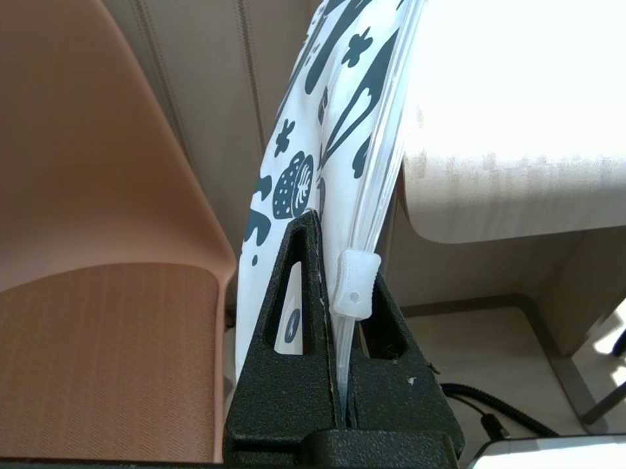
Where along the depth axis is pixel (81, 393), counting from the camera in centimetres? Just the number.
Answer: 46.6
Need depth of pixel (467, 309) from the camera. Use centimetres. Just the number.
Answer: 135.3
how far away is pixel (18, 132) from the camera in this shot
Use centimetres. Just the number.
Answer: 51.8
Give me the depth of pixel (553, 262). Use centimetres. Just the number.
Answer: 117.0
